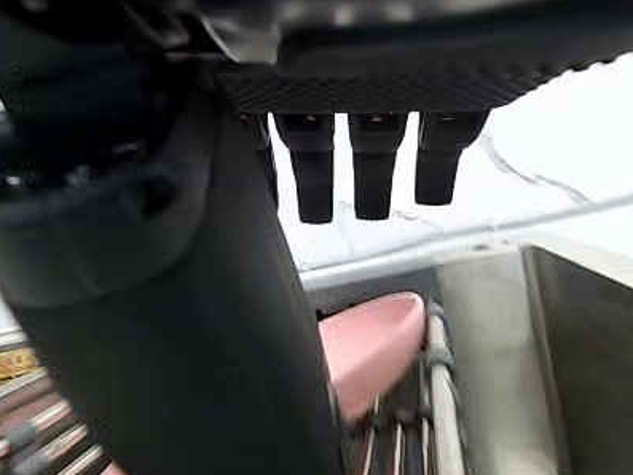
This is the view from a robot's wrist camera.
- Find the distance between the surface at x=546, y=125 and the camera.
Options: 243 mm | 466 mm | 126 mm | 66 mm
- 466 mm
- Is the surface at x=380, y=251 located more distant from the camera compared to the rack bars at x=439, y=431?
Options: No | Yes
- Yes
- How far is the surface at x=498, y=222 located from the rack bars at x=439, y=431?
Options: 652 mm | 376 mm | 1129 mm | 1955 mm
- 376 mm
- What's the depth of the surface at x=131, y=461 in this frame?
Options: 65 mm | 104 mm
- 65 mm
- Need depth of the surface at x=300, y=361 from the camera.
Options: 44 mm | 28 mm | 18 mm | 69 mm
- 69 mm
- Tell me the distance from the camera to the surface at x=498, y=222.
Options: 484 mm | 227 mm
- 484 mm
